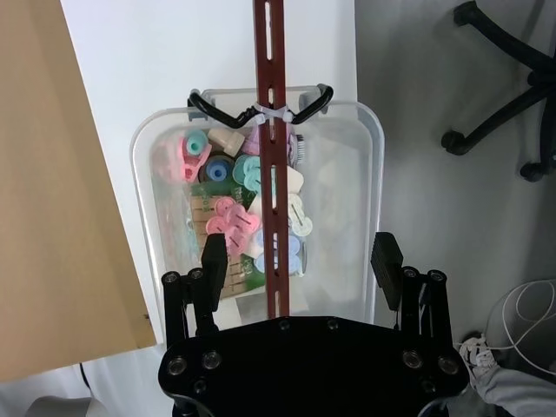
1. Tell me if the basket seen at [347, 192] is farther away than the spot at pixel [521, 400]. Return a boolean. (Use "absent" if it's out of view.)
False
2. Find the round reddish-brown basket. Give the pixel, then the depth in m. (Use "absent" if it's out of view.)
absent
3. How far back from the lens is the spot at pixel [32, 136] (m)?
In camera coordinates, the spot at pixel [32, 136] has a depth of 0.386 m.
